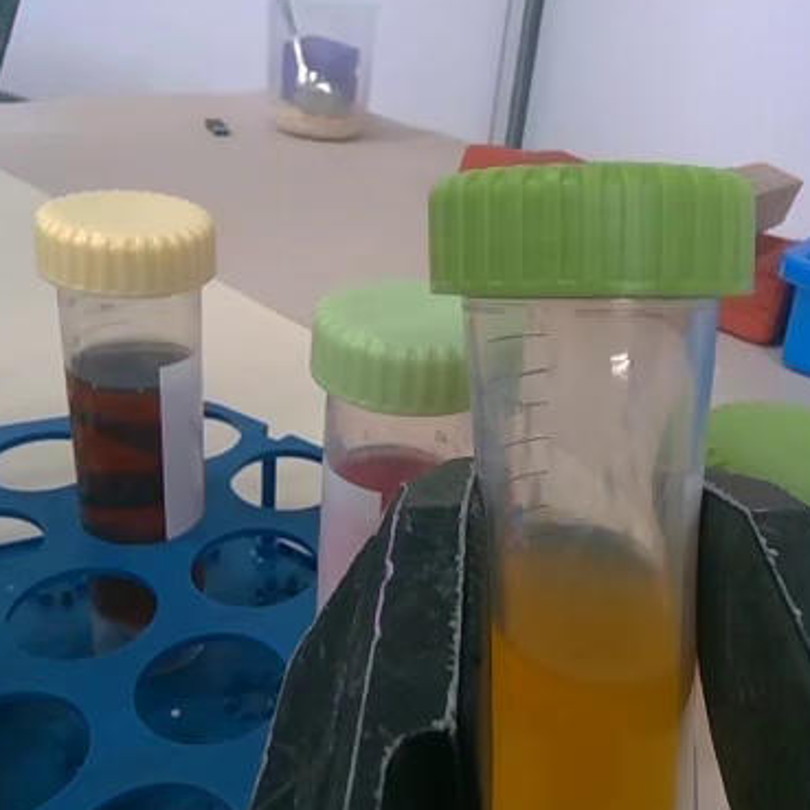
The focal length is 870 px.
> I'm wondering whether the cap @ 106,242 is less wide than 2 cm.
no
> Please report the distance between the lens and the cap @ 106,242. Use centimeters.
17.0 cm
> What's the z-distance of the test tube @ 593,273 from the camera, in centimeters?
7.3 cm
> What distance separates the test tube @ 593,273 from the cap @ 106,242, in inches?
5.2 in
